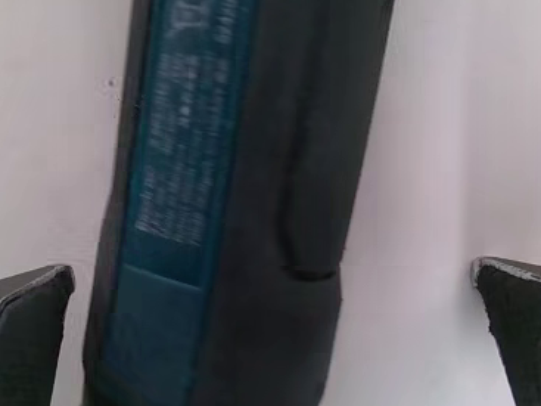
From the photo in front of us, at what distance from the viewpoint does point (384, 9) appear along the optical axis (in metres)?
0.081

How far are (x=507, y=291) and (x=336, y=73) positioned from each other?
0.046m

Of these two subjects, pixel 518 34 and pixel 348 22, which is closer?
pixel 348 22

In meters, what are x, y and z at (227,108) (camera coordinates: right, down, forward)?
(-0.005, -0.011, 0.071)

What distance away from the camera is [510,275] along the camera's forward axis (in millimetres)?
92

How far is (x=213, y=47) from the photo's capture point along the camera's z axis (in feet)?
0.231

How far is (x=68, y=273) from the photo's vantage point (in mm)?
94

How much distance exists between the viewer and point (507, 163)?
0.348 ft

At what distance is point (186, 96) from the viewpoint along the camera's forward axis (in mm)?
72

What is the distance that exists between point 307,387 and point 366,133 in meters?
0.038

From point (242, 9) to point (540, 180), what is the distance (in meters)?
0.067

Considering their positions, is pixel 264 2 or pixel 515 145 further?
pixel 515 145

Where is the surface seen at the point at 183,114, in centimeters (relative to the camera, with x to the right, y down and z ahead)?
(-1.1, -1.1, 7.2)

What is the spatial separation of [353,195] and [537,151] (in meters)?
0.041

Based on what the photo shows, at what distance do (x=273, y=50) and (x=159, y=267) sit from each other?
3.1 cm

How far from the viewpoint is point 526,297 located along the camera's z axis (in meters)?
0.087

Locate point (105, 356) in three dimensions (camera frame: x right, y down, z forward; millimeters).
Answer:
(-23, 22, 79)

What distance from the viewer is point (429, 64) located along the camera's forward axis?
10.3 centimetres

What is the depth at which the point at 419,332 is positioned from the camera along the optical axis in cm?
10.7

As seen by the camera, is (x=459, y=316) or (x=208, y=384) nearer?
(x=208, y=384)
